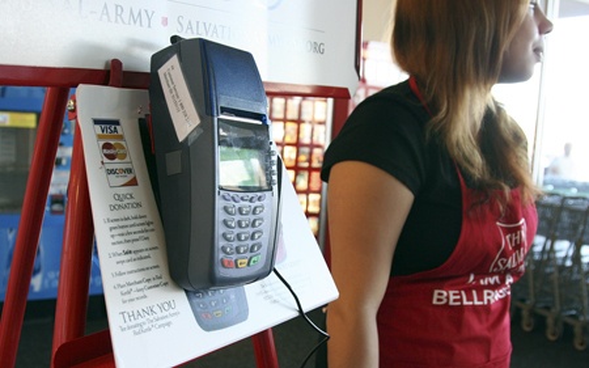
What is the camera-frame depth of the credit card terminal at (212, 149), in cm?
51.9
